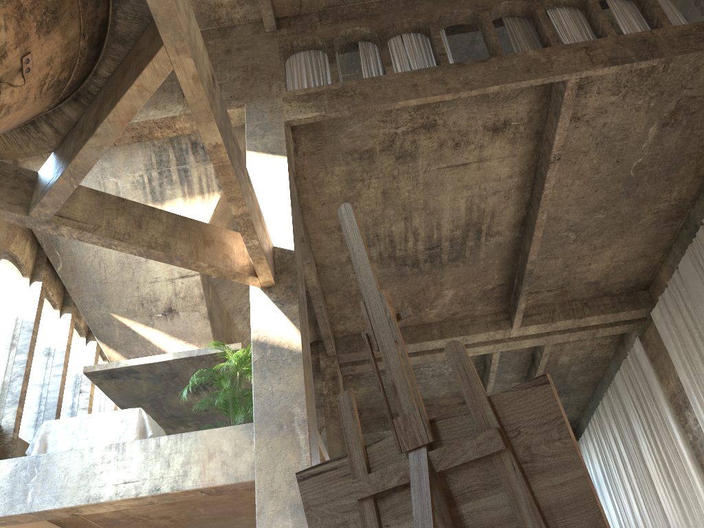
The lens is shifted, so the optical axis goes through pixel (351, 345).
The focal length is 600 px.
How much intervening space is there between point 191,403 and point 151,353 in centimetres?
135

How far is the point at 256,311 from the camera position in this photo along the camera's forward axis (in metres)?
7.48

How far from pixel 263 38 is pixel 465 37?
17.9 feet

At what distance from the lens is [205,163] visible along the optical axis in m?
9.97

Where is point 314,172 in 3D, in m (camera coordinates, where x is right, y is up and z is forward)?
(-0.68, 3.13, 10.93)

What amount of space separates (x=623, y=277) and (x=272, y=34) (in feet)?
32.5

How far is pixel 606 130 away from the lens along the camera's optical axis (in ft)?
35.5

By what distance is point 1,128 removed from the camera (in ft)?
15.9

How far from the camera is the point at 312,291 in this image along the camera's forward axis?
13.1m

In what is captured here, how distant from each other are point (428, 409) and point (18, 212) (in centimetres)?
1573

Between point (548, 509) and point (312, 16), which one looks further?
point (312, 16)

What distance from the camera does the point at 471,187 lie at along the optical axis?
1167 cm

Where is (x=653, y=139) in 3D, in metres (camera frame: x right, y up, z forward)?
(5.55, 3.80, 11.13)

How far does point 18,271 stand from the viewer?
41874 mm

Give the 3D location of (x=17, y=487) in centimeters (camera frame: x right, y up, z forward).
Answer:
(-391, -166, 706)

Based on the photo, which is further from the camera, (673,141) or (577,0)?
(673,141)

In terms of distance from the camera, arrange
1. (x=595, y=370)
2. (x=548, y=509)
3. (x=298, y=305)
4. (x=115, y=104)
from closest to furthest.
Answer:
(x=548, y=509), (x=115, y=104), (x=298, y=305), (x=595, y=370)

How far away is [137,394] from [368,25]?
751 cm

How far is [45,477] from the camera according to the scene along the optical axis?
7.09 m

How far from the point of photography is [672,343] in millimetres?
14257

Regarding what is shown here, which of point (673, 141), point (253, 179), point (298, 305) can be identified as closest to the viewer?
point (298, 305)

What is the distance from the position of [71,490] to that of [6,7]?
196 inches

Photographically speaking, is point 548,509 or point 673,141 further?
point 673,141
